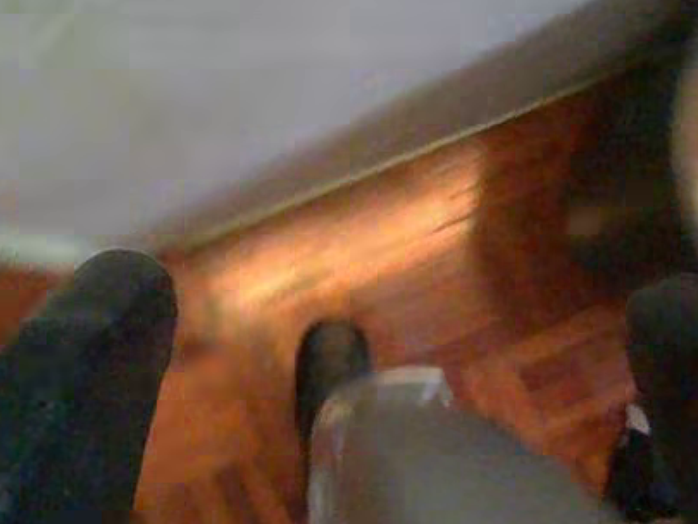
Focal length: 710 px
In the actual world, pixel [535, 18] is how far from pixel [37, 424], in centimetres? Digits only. 42
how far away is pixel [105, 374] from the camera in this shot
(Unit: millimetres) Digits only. 73
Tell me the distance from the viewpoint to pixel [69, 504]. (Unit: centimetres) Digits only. 7
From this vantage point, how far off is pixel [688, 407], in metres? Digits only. 0.09
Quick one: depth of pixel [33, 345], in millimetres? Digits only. 71
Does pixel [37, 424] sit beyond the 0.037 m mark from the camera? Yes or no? yes
